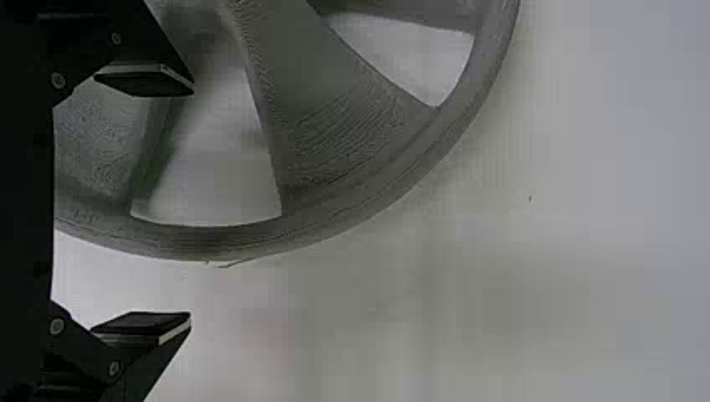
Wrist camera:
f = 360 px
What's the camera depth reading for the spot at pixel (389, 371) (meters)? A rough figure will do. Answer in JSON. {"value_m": 0.20}
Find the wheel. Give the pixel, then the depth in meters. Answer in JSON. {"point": [335, 134], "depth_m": 0.18}
